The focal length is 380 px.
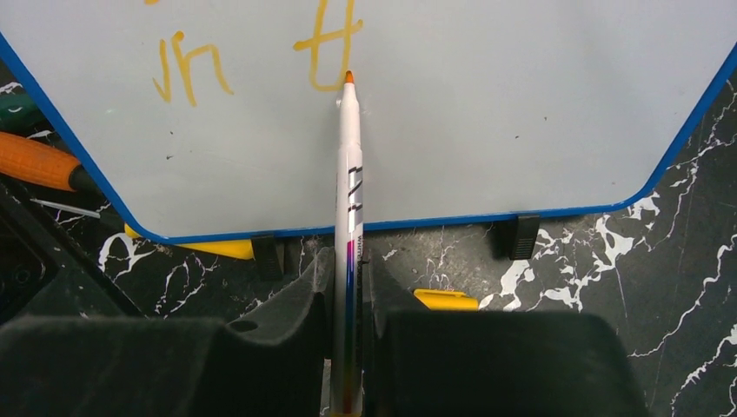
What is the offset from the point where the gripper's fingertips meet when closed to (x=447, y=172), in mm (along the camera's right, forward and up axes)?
(48, 46, 38)

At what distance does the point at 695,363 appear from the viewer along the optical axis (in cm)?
23.1

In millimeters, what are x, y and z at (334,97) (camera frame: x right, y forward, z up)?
(-15, 162, 49)

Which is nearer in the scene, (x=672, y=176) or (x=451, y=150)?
(x=451, y=150)

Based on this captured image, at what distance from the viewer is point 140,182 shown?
18.9 cm

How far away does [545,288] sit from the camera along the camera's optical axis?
9.42 inches

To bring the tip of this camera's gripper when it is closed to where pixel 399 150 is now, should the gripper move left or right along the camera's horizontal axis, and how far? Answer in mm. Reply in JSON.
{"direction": "right", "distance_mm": 23}

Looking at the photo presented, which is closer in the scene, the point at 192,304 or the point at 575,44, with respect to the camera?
the point at 575,44

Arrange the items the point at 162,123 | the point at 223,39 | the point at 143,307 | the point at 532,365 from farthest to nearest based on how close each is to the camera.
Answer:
the point at 143,307 → the point at 162,123 → the point at 223,39 → the point at 532,365

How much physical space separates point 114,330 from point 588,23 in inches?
6.90

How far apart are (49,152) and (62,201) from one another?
33mm

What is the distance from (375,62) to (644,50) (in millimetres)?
111

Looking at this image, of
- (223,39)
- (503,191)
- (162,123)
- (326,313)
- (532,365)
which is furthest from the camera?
(503,191)

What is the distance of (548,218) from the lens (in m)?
0.247

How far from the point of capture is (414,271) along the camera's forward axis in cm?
24.1

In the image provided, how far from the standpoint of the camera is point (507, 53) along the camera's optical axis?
151 mm

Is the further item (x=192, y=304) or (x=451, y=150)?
(x=192, y=304)

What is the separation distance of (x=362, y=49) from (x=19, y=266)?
0.866ft

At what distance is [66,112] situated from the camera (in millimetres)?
159

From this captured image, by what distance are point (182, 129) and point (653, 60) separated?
0.676 feet

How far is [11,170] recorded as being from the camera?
23.1 centimetres

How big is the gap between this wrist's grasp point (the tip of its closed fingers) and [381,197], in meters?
0.064

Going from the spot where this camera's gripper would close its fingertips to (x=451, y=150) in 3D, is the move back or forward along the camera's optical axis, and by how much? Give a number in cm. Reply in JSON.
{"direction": "forward", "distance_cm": 3.6}

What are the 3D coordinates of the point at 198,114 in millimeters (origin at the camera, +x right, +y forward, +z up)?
(-75, 164, 43)

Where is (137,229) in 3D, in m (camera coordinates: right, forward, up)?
(-0.131, 0.212, -0.010)

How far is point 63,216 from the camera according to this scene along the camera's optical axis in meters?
0.248
